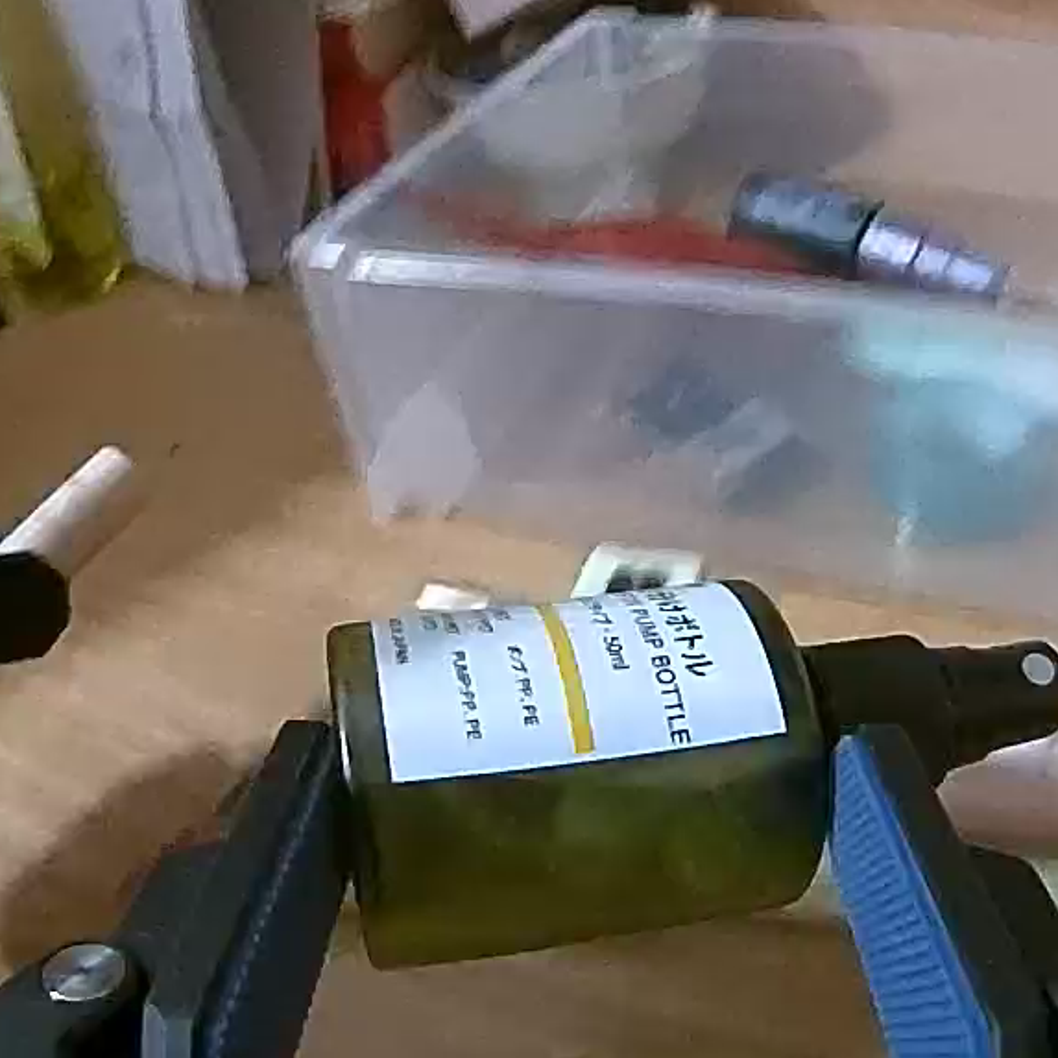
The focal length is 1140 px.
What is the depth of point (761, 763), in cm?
11.4
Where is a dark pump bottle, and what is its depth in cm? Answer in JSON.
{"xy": [599, 767], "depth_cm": 10.9}
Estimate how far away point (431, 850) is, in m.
0.105
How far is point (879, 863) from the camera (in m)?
0.098
